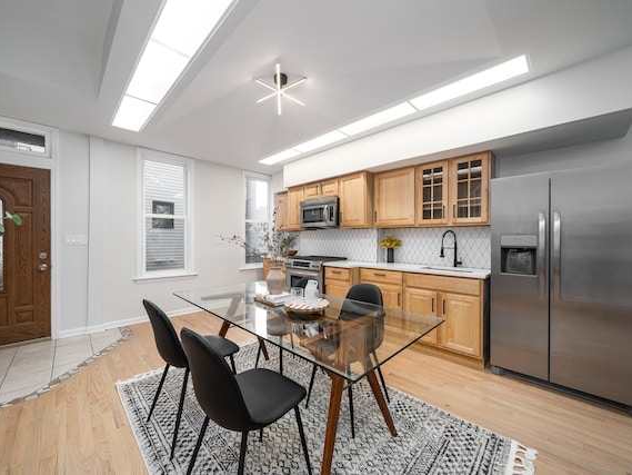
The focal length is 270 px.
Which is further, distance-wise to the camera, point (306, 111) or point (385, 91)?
point (306, 111)

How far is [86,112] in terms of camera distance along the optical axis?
9.76 feet

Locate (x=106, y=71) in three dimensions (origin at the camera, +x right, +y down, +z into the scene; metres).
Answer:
(-1.73, -1.37, 2.27)

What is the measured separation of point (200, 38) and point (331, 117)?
1.52 metres

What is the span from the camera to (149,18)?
1733 millimetres

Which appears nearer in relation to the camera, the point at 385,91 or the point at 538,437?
the point at 538,437

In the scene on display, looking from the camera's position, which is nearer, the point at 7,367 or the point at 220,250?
the point at 7,367

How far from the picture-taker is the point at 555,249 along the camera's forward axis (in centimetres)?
226

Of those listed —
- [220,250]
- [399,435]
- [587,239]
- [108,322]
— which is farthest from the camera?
[220,250]

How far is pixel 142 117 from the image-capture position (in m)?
3.16

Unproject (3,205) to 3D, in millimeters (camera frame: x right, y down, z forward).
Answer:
(-3535, -363, 3114)

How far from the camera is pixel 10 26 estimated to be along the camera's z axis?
216 cm

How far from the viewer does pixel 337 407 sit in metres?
1.35

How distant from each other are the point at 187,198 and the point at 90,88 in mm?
2134

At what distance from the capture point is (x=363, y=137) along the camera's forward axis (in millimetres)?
3679

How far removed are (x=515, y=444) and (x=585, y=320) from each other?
45.9 inches

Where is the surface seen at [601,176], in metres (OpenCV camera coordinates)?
(2.18, -0.47, 2.09)

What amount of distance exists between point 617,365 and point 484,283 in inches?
39.4

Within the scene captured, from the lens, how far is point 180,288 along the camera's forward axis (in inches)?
176

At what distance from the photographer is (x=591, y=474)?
148 centimetres

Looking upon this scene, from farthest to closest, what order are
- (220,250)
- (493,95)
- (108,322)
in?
(220,250), (108,322), (493,95)

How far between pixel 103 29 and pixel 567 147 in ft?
14.6

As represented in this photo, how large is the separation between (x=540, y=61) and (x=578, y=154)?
1163 mm
